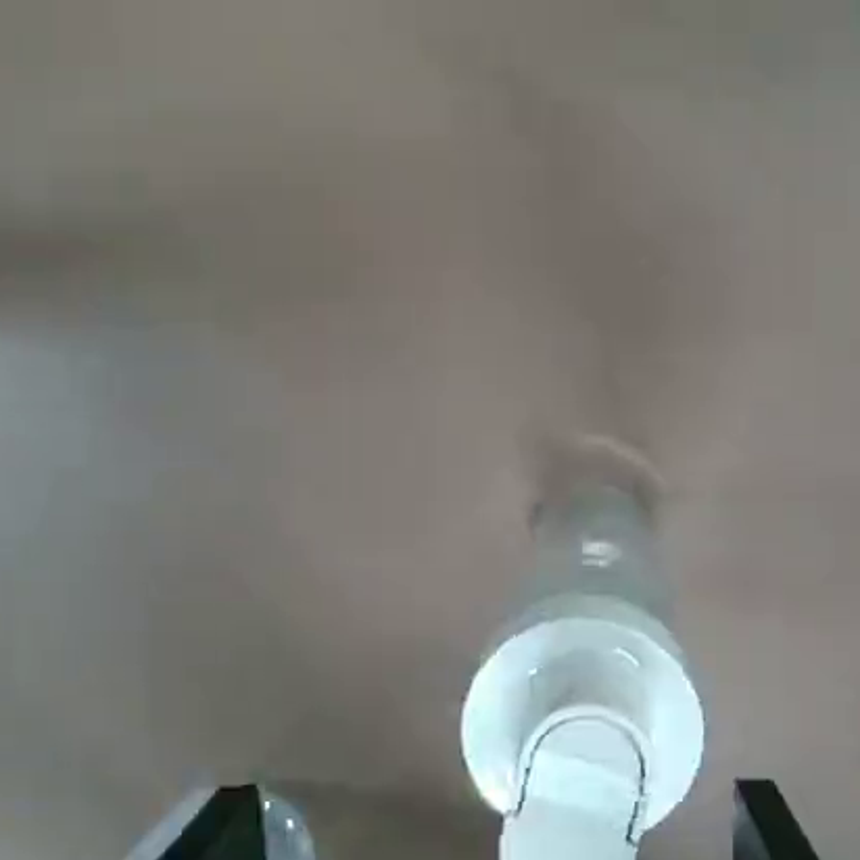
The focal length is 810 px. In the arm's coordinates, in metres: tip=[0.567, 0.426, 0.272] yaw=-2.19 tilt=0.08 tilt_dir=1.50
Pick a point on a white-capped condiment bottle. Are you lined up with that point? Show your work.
White-capped condiment bottle: at (583, 721)
Spot straight below the gripper: (517, 748)
Gap right in the picture ≈ 0.014 m
Gap up in the picture ≈ 0.008 m
Picture right, in the arm's axes = (cos(yaw), sin(yaw)) = (cos(-2.19), sin(-2.19)) = (-0.580, -0.814)
Picture up, in the arm's axes = (-sin(yaw), cos(yaw)) = (0.814, -0.580)
Move = gap right × picture right + gap up × picture up = 0.014 × (-0.580, -0.814) + 0.008 × (0.814, -0.580) = (-0.002, -0.016) m
New position = tip + move = (0.567, 0.426) + (-0.002, -0.016) = (0.565, 0.410) m
Length of the move = √((-0.002)² + (-0.016)²) = 0.016 m
Lined up (within 0.02 m)? 0.016 < 0.02, so yes
